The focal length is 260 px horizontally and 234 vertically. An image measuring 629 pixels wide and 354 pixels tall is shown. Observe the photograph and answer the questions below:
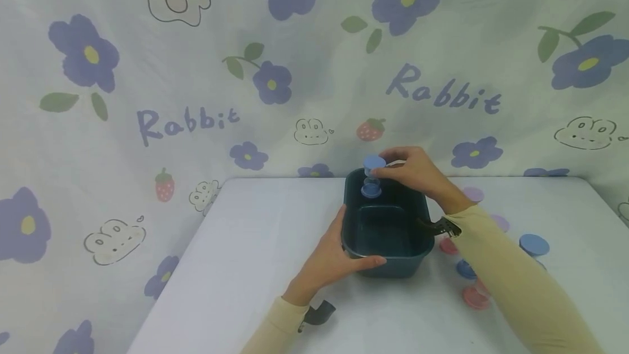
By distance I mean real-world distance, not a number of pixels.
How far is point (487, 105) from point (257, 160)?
2.018 feet

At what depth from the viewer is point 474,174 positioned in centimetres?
71.9

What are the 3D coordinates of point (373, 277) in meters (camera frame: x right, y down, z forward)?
(0.122, 0.231, 0.544)

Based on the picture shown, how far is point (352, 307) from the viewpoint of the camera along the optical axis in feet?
1.652

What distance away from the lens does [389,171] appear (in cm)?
45.3

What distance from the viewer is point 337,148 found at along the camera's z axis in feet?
2.359

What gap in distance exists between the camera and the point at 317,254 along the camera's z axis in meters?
0.470

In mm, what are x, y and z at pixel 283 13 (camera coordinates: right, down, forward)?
(-57, -329, 470)

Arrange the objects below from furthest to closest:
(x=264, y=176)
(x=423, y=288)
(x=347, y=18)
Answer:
(x=264, y=176)
(x=423, y=288)
(x=347, y=18)

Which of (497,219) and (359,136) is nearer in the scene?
(497,219)

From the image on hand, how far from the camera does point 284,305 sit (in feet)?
1.411

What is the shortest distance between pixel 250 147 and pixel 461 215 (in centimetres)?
58.4

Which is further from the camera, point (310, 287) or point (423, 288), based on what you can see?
point (423, 288)

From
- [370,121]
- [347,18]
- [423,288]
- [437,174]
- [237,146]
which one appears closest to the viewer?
[437,174]

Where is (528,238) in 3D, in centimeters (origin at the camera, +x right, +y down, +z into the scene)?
(38.4, 12.2, 45.9)

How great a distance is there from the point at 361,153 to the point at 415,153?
11.11 inches

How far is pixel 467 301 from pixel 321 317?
274 millimetres

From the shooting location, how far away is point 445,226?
0.400 metres

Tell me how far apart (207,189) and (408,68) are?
621 millimetres

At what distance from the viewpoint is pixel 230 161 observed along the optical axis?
2.627 ft

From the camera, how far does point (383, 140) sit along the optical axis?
0.681m

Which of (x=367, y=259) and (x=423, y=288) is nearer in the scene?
(x=367, y=259)

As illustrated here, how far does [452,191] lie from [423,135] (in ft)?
0.941
